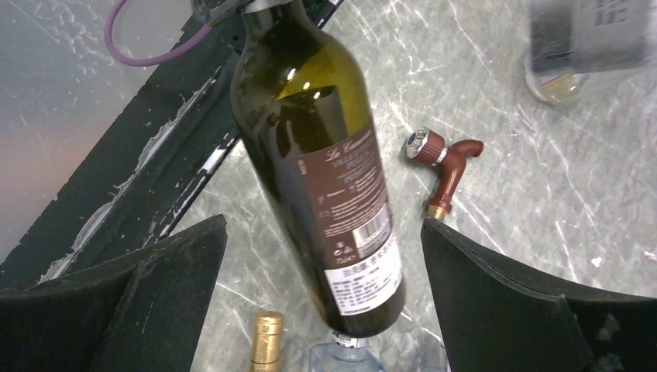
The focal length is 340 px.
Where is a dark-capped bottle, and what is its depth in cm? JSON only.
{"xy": [300, 102], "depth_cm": 15.4}
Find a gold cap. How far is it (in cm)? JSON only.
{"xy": [266, 349], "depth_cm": 31.6}
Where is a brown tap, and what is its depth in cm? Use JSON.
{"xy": [428, 150], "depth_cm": 36.3}
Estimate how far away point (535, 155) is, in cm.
41.1
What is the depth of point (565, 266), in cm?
39.9
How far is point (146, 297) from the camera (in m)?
0.088
